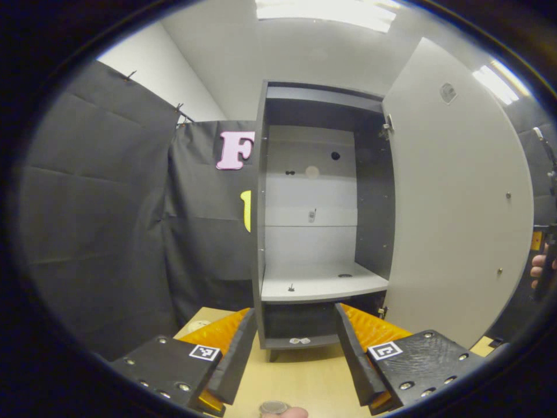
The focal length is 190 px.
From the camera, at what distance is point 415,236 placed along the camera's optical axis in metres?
0.356

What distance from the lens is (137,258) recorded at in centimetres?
72.0

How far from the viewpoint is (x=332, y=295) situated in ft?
1.409

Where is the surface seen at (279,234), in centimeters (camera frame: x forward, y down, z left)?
(68.6, 10.7, -0.3)

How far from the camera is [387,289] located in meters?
0.432

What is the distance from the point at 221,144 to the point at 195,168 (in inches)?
10.75

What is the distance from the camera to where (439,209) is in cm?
28.5

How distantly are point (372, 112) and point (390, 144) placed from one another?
0.137 m

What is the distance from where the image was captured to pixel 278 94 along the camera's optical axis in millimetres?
428

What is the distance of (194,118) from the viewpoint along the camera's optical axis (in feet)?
4.571

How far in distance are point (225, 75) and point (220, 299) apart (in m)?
2.543

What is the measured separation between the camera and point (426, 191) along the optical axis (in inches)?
12.88

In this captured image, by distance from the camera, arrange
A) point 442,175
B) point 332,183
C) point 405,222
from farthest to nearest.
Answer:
point 332,183 > point 405,222 > point 442,175

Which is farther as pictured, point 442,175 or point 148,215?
point 148,215

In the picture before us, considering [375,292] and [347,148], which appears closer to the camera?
[375,292]

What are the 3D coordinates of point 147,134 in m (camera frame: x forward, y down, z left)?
(0.826, -0.508, 0.794)
